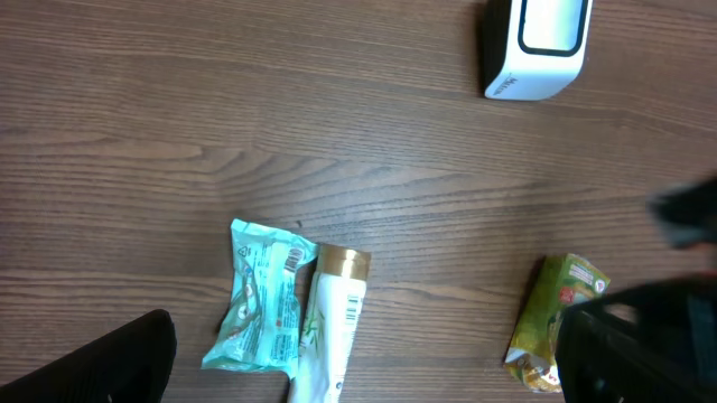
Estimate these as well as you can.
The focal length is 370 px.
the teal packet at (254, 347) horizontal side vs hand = left
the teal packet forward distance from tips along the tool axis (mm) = 148
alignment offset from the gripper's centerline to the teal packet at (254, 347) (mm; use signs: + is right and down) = -88, 171
